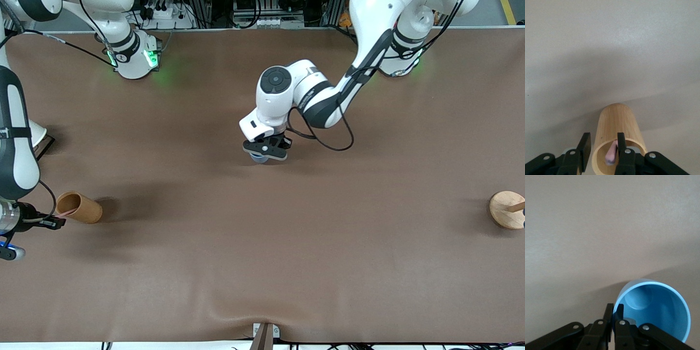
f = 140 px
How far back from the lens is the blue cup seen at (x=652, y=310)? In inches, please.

8.5 in.

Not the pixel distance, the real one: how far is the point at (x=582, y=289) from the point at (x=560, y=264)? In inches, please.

2.2 in.

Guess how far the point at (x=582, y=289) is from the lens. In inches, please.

10.1 in.

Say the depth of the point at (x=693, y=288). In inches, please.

9.5 in.

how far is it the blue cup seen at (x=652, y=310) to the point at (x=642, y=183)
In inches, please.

8.1 in.

